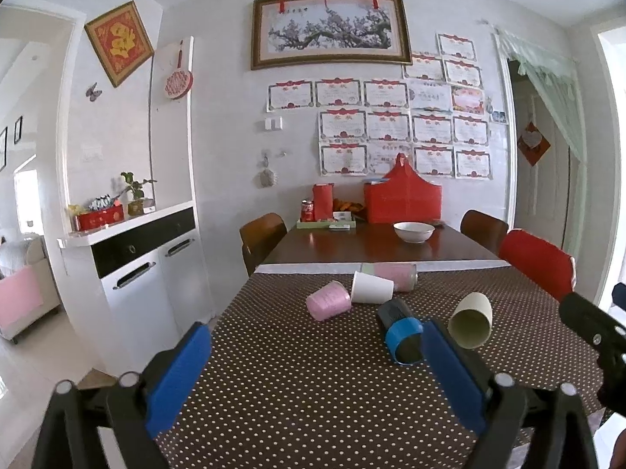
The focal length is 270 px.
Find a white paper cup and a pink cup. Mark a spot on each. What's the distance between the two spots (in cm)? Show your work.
White paper cup: at (368, 288), depth ≈ 55.5 cm
Pink cup: at (330, 300), depth ≈ 51.5 cm
Gap across the image ≈ 8.6 cm
Depth gap = 55.5 − 51.5 = 4.0 cm
Distance = √(gap across the image² + depth gap²) = √(8.6² + 4.0²) = 9.5 cm
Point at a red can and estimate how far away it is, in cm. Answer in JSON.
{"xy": [306, 207], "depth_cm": 141.1}
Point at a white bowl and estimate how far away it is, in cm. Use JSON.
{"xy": [407, 232], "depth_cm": 99.8}
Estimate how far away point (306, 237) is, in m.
1.155
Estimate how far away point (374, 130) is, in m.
1.425
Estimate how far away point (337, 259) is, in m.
0.877
